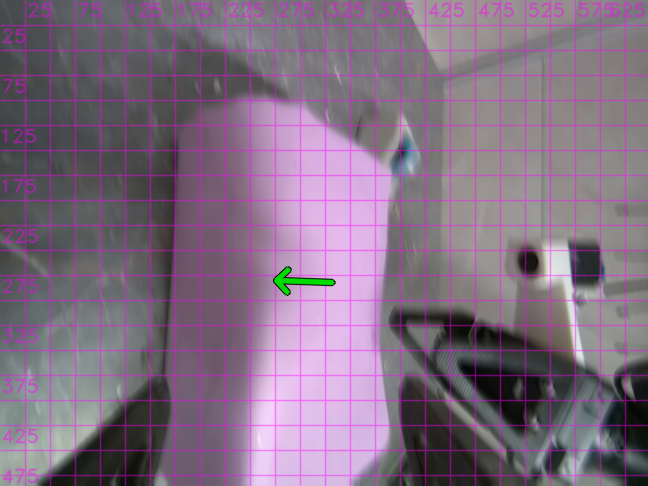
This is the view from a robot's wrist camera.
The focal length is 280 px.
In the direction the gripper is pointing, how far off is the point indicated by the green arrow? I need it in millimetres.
About 45 mm.
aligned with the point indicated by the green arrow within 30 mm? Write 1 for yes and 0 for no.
1
